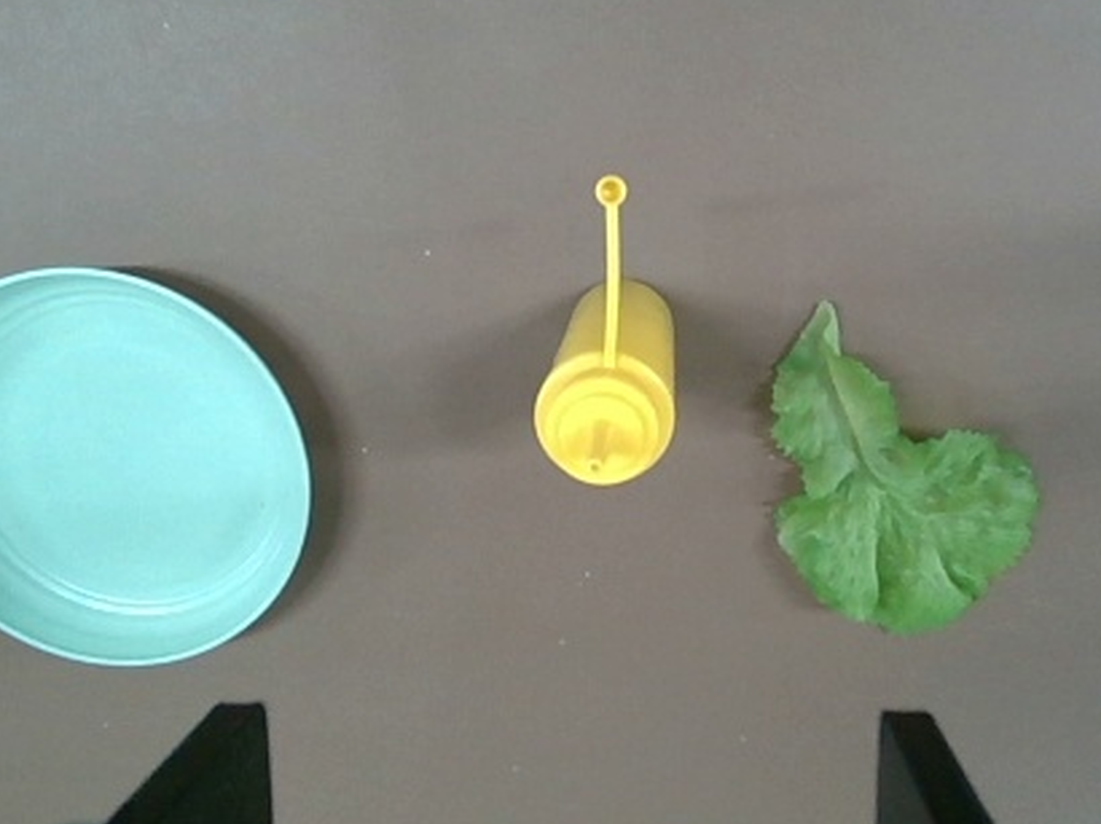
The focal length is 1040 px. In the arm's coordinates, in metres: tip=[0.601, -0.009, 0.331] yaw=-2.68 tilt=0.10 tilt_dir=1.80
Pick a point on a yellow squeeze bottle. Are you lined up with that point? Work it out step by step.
Yellow squeeze bottle: pixel (605, 403)
Where the gripper would land: (625, 420)
Error right in the picture ≈ -0.007 m
Error up in the picture ≈ 0.006 m
Picture right, in the arm's axes = (cos(yaw), sin(yaw)) = (cos(-2.68), sin(-2.68)) = (-0.895, -0.445)
Picture up, in the arm's axes = (-sin(yaw), cos(yaw)) = (0.445, -0.895)
Move = error right * picture right + error up * picture up = -0.007 * (-0.895, -0.445) + 0.006 * (0.445, -0.895) = (0.009, -0.002) m
New position = tip + move = (0.601, -0.009) + (0.009, -0.002) = (0.610, -0.011) m
Distance to move = sqrt(0.009^2 + (-0.002)^2) = 0.009 m
Lined up (within 0.02 m)? 0.009 < 0.02, so yes
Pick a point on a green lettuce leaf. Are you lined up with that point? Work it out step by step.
Green lettuce leaf: pixel (903, 527)
Where the gripper would land: (625, 420)
Error right in the picture ≈ 0.127 m
Error up in the picture ≈ -0.095 m
Picture right, in the arm's axes = (cos(yaw), sin(yaw)) = (cos(-2.68), sin(-2.68)) = (-0.895, -0.445)
Picture up, in the arm's axes = (-sin(yaw), cos(yaw)) = (0.445, -0.895)
Move = error right * picture right + error up * picture up = 0.127 * (-0.895, -0.445) + (-0.095) * (0.445, -0.895) = (-0.156, 0.029) m
New position = tip + move = (0.601, -0.009) + (-0.156, 0.029) = (0.445, 0.020) m
Distance to move = sqrt((-0.156)^2 + 0.029^2) = 0.159 m
Lined up (within 0.02 m)? 0.159 >= 0.02, so no
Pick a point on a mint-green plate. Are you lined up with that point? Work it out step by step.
Mint-green plate: pixel (98, 460)
Where the gripper would land: (625, 420)
Error right in the picture ≈ -0.262 m
Error up in the picture ≈ -0.060 m
Picture right, in the arm's axes = (cos(yaw), sin(yaw)) = (cos(-2.68), sin(-2.68)) = (-0.895, -0.445)
Picture up, in the arm's axes = (-sin(yaw), cos(yaw)) = (0.445, -0.895)
Move = error right * picture right + error up * picture up = -0.262 * (-0.895, -0.445) + (-0.060) * (0.445, -0.895) = (0.208, 0.170) m
New position = tip + move = (0.601, -0.009) + (0.208, 0.170) = (0.809, 0.161) m
Distance to move = sqrt(0.208^2 + 0.170^2) = 0.269 m
Lined up (within 0.02 m)? 0.269 >= 0.02, so no
